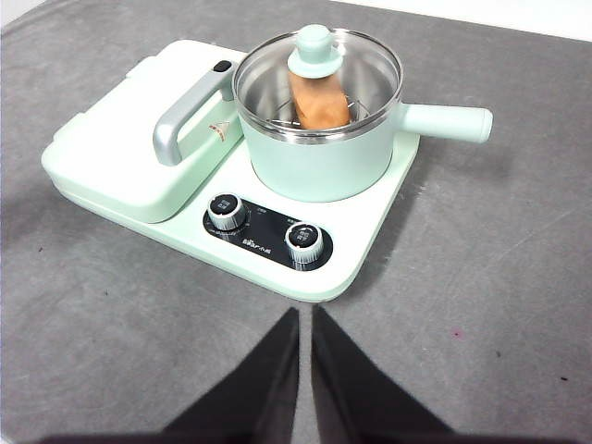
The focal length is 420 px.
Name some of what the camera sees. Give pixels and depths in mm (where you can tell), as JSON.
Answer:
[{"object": "clear glass lid", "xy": [361, 69]}, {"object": "orange-brown potato", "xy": [320, 100], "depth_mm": 386}]

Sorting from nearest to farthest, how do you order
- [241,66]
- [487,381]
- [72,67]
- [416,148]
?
[487,381]
[241,66]
[416,148]
[72,67]

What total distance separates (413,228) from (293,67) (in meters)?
0.210

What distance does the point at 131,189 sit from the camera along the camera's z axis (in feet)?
1.305

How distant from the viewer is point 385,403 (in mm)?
74

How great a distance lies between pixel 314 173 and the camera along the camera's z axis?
380 mm

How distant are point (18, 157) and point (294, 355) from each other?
619 millimetres

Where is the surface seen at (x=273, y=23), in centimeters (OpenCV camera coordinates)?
(-5.3, -34.4, 73.1)

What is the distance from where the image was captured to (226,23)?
743 millimetres

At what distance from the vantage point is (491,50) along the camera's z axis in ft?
2.085

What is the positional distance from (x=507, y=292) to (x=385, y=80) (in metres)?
0.235

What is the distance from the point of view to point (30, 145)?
0.584 m

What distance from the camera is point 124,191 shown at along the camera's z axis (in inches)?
15.68

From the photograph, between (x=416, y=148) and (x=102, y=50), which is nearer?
(x=416, y=148)

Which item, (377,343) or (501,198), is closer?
(377,343)

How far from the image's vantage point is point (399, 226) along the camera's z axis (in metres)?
0.456

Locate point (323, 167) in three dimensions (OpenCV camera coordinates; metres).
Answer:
(0.018, -0.047, 0.374)
